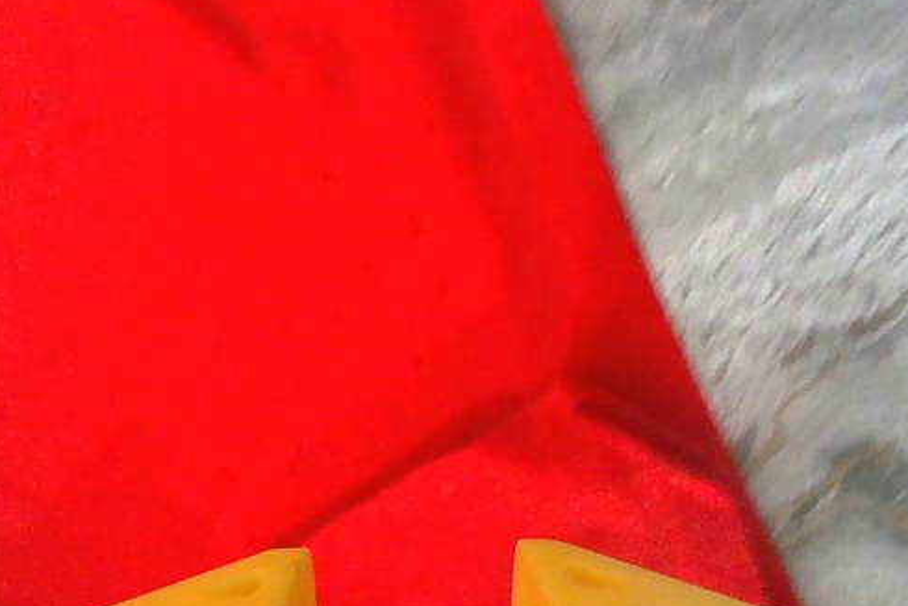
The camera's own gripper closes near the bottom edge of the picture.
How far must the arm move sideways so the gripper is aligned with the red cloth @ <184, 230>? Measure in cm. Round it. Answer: 8cm left
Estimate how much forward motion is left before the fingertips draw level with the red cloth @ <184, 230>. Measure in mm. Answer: 169mm
